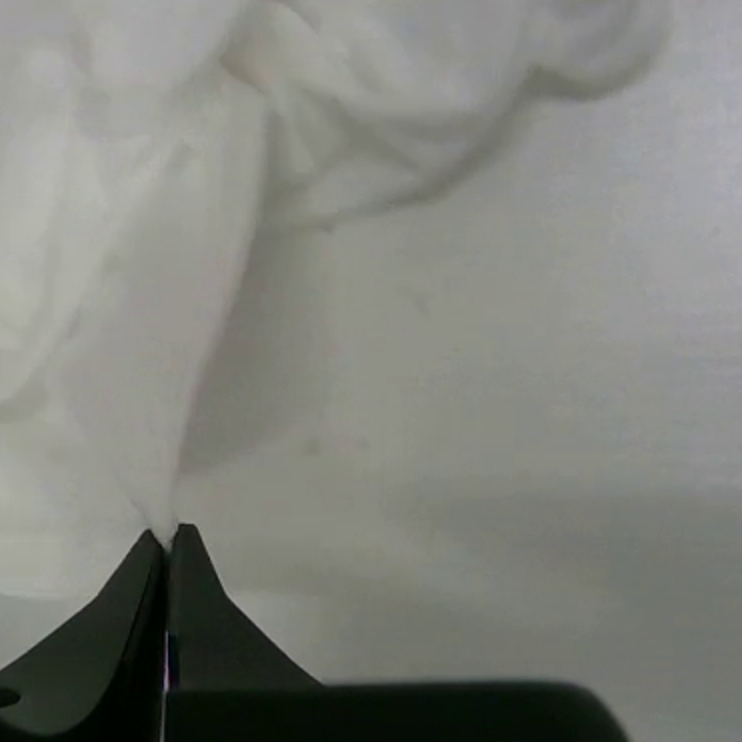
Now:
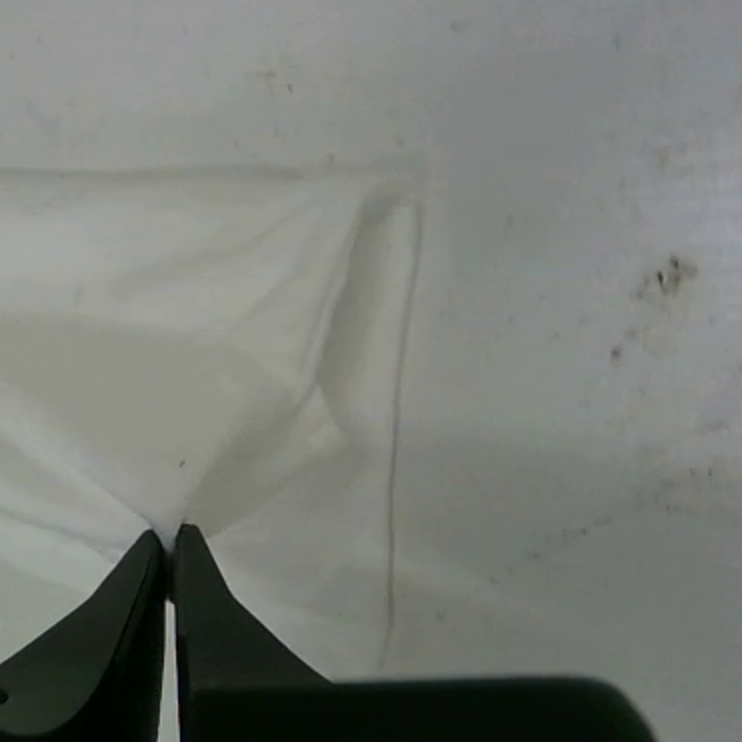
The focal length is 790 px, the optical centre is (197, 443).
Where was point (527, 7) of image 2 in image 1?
out of view
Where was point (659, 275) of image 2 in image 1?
out of view
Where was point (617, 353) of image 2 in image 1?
out of view
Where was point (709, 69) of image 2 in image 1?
out of view
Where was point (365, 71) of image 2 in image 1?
out of view
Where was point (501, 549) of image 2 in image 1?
[476, 76]
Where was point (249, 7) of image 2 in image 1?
out of view
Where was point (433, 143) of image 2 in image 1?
out of view
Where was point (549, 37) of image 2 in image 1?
out of view
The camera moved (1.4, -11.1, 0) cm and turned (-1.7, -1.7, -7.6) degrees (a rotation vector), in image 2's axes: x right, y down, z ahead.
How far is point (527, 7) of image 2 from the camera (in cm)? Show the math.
In image 1: out of view, so can't triangulate
Estimated depth ≈ 17.7 cm
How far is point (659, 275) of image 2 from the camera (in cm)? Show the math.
In image 1: out of view, so can't triangulate
Estimated depth ≈ 16.5 cm
